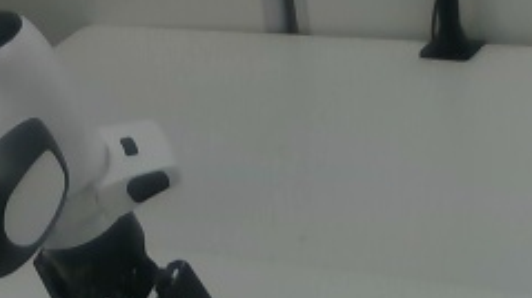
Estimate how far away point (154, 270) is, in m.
1.073
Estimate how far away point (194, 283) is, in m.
1.079
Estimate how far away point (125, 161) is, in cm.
100.1
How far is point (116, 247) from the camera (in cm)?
103.7
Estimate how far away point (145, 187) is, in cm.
100.9
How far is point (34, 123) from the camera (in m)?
0.911
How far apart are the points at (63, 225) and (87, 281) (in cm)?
7.1
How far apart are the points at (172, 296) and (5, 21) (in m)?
0.261
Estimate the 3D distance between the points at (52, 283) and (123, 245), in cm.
11.8
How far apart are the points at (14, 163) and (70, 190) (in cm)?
9.0
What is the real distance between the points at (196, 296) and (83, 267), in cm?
9.7
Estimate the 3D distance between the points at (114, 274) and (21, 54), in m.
0.212
